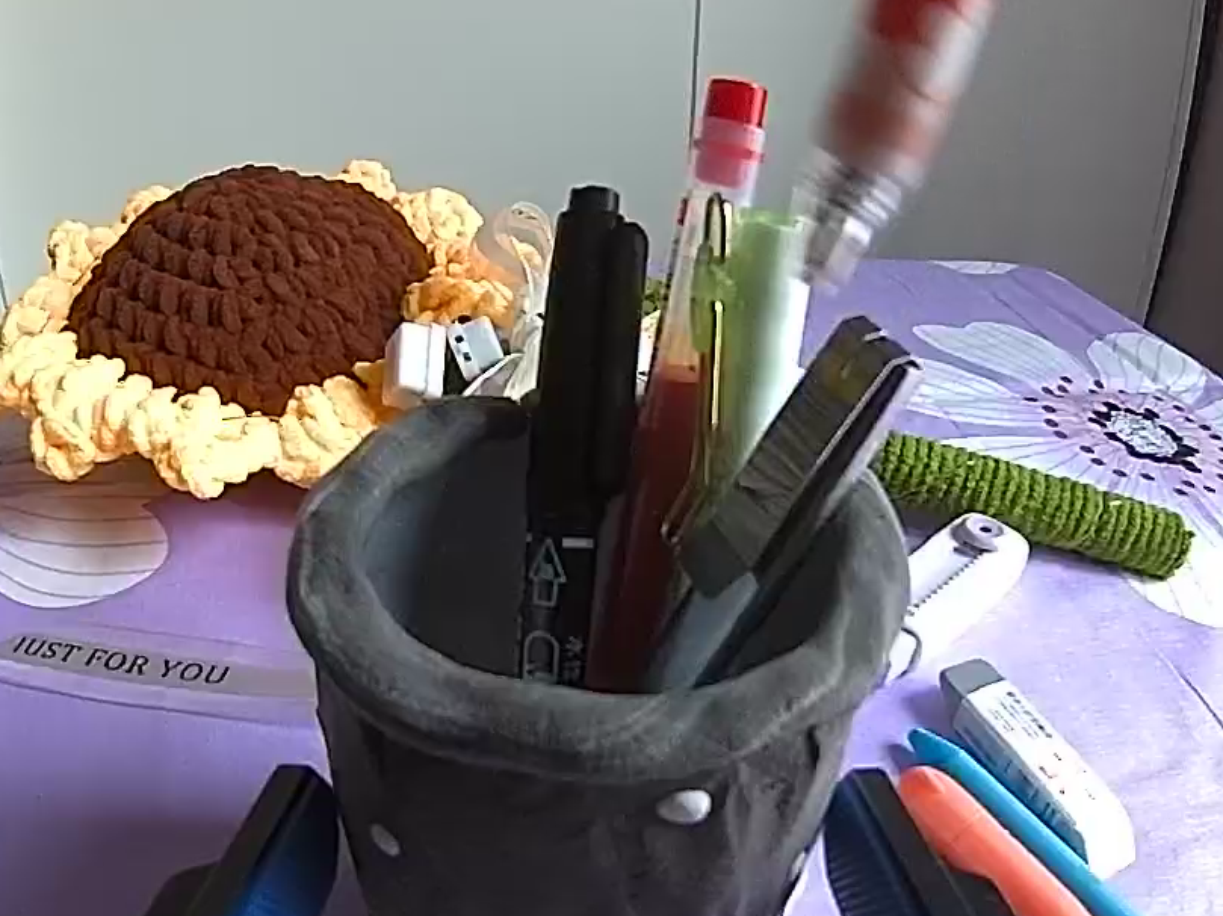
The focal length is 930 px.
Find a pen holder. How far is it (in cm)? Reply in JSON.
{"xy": [573, 866], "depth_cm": 8.9}
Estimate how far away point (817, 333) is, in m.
0.411
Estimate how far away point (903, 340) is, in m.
0.411
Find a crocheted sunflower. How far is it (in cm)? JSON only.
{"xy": [204, 334], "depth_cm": 26.0}
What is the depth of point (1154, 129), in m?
0.725
